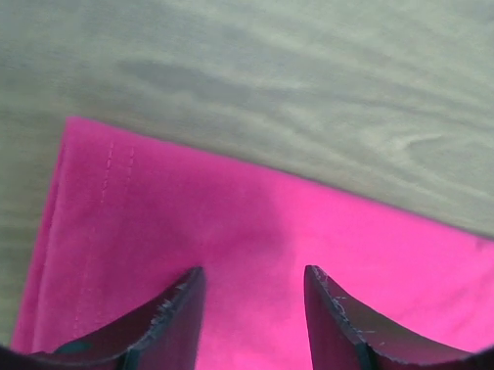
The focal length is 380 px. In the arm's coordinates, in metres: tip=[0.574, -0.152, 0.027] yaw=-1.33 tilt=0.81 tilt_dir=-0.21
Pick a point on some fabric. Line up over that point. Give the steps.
Fabric: pixel (141, 210)
Spot straight below the gripper: (238, 261)
Error right in the picture: about -0.038 m
Error up in the picture: about 0.024 m
Picture right, in the arm's axes = (cos(yaw), sin(yaw)) = (cos(-1.33), sin(-1.33)) = (0.238, -0.971)
Picture up, in the arm's axes = (-sin(yaw), cos(yaw)) = (0.971, 0.238)
Move = error right * picture right + error up * picture up = -0.038 * (0.238, -0.971) + 0.024 * (0.971, 0.238) = (0.014, 0.043) m
Goal = tip + move = (0.574, -0.152) + (0.014, 0.043) = (0.588, -0.109) m
Length of the move = sqrt(0.014^2 + 0.043^2) = 0.045 m
Lined up to begin with (within 0.02 m)? 0.045 >= 0.02, so no
